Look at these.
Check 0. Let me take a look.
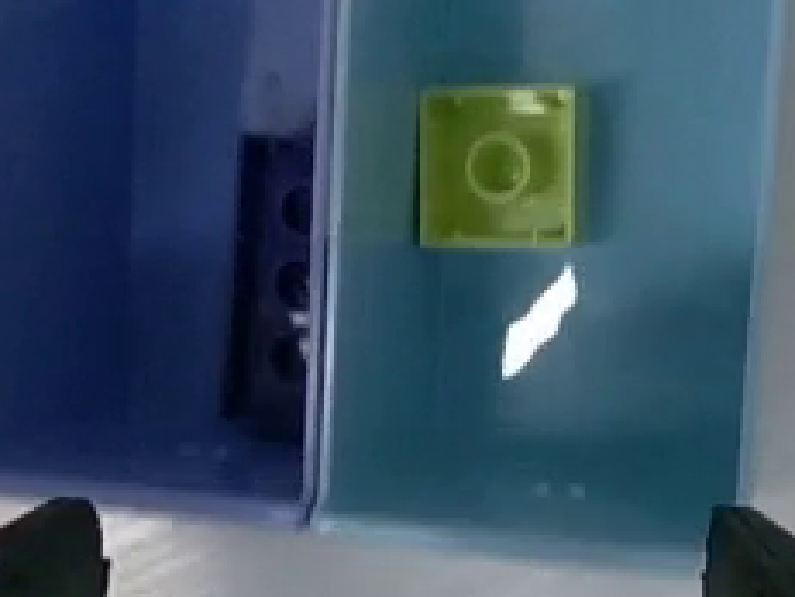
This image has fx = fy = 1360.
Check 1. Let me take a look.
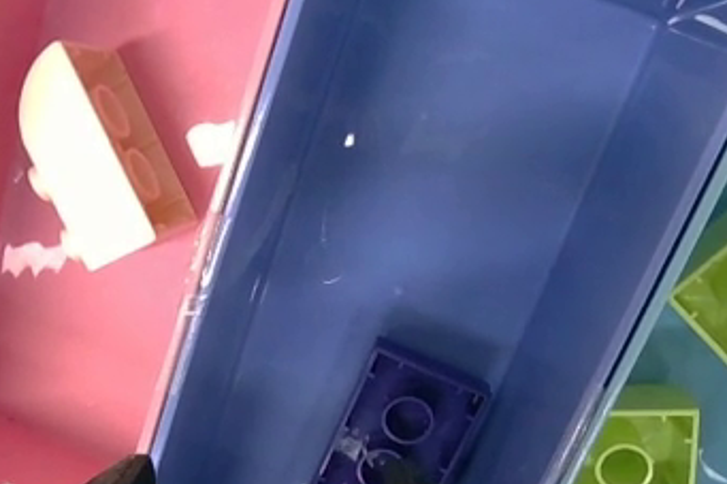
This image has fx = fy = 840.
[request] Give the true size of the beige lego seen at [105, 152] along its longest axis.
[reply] 4.7 cm or so.
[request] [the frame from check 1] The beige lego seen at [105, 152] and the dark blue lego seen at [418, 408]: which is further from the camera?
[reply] My answer is the dark blue lego.
